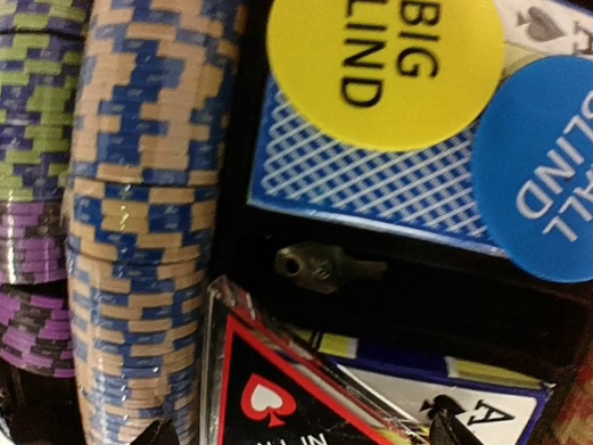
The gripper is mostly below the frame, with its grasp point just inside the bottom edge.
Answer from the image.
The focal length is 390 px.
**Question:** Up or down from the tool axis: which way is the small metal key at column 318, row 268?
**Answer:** up

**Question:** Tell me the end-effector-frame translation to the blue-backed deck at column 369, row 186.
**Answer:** right 1.5 cm, up 6.2 cm, forward 2.0 cm

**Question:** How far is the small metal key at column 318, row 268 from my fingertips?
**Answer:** around 4.8 cm

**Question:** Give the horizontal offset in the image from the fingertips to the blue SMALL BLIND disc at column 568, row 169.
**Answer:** right 5.6 cm

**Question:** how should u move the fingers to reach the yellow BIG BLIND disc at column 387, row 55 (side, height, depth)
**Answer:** right 1.8 cm, up 9.0 cm, forward 2.0 cm

